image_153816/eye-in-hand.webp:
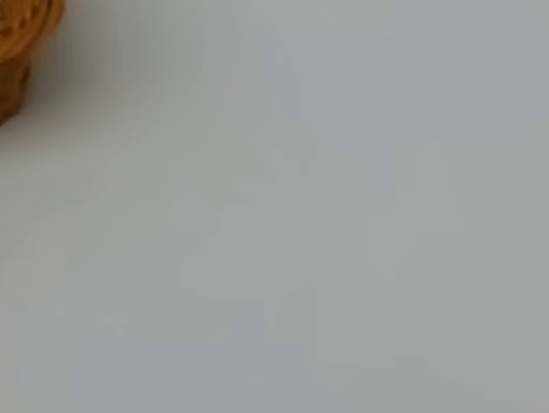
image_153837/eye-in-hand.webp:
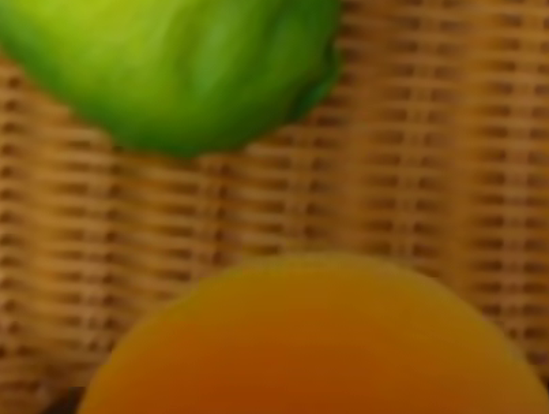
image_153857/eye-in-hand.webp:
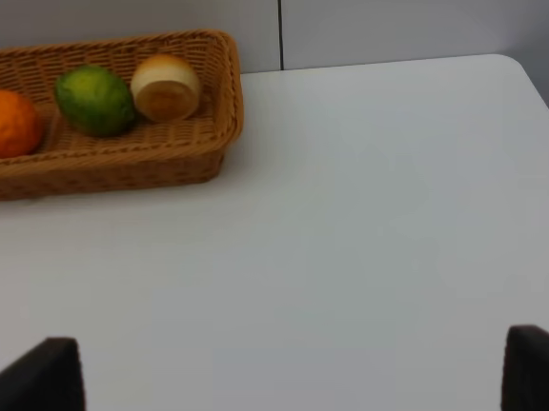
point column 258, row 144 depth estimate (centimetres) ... 58.5
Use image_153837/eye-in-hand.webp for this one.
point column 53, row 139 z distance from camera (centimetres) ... 19.7
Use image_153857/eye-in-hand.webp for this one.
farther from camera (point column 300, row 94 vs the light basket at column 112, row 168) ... point column 300, row 94
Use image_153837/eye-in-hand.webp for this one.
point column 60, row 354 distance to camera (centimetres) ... 20.0
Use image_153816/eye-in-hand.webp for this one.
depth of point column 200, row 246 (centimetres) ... 48.7
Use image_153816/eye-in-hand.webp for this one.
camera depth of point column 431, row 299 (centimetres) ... 46.5
